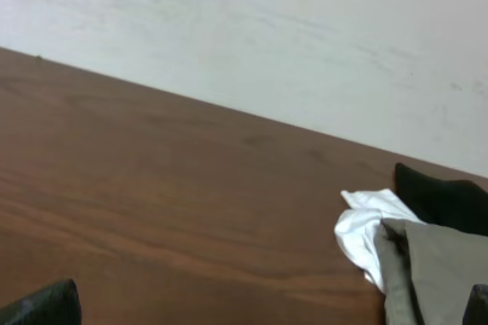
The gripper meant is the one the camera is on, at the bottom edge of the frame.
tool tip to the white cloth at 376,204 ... 39.3 centimetres.
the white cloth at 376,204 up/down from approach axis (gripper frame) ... 15.9 centimetres down.
